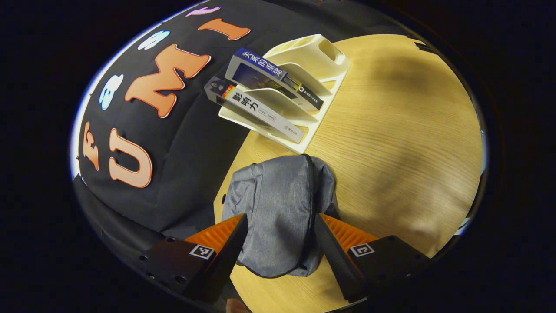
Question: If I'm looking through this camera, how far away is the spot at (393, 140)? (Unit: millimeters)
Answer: 147 mm.

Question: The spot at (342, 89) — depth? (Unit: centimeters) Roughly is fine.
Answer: 27 cm.

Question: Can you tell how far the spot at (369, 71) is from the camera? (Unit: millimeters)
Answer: 213 mm.

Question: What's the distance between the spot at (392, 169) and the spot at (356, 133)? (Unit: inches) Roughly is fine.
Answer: 4 in.

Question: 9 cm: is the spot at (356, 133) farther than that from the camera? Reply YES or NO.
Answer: YES.

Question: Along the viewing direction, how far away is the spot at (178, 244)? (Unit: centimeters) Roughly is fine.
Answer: 6 cm.

